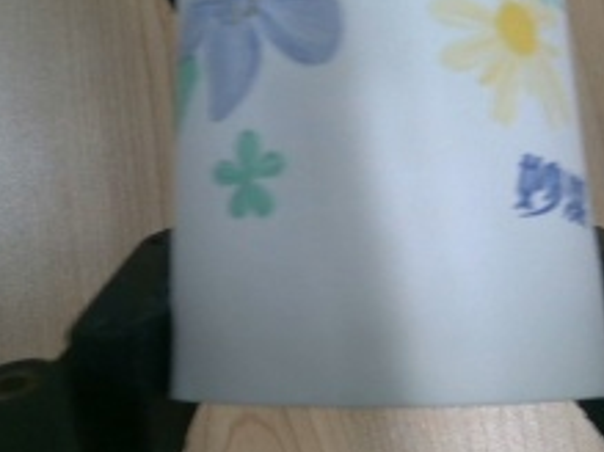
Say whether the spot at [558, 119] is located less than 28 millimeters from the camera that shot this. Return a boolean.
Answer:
False
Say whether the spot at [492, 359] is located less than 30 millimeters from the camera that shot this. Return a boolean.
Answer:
False
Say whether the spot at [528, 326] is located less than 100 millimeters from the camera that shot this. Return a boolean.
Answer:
True
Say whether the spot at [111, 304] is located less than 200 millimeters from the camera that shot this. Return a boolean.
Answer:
True
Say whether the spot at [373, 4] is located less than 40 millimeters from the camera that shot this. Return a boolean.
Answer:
False
